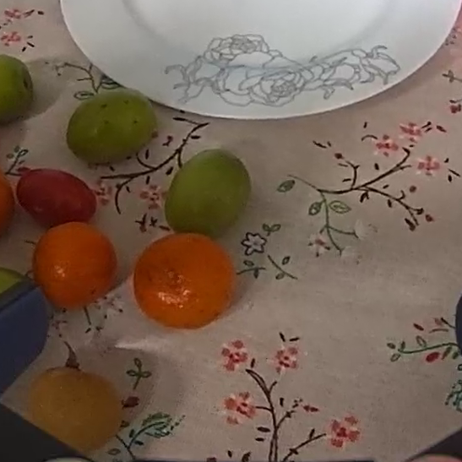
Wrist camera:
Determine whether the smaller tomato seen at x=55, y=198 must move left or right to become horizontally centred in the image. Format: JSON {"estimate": "right"}
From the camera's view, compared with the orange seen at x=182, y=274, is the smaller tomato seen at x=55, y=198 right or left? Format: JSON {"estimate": "left"}
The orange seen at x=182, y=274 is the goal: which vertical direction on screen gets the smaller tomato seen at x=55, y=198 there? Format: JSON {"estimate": "down"}
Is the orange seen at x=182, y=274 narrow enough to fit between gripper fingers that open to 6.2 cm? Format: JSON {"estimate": true}
